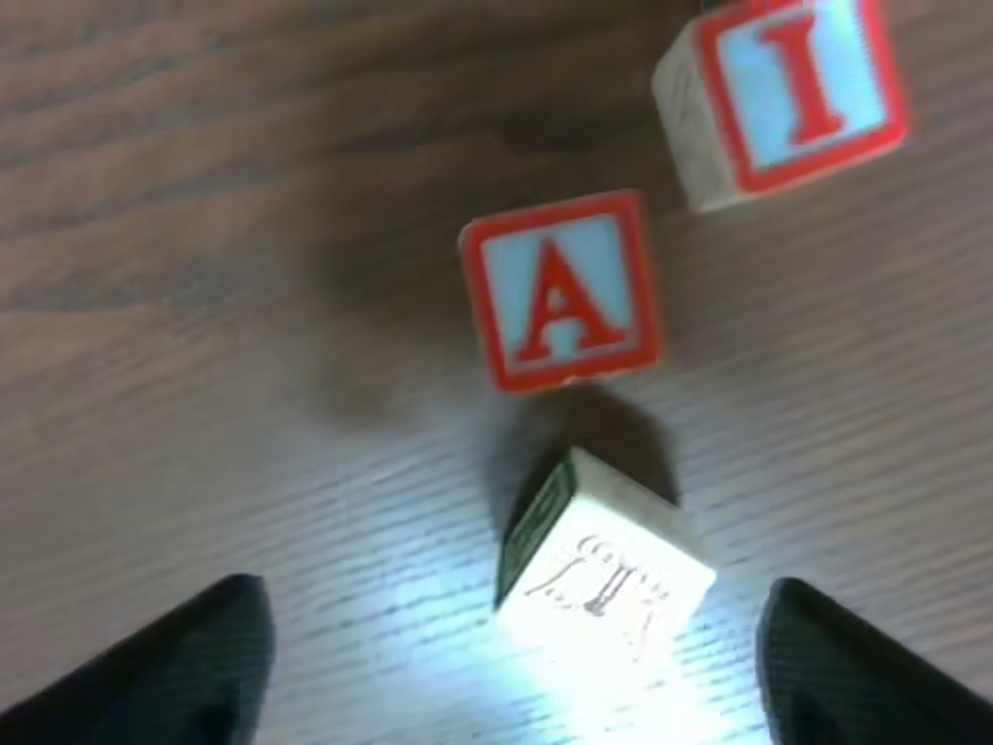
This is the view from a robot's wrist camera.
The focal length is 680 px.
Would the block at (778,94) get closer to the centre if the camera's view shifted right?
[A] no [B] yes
B

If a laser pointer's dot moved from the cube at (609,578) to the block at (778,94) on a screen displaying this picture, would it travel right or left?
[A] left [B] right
B

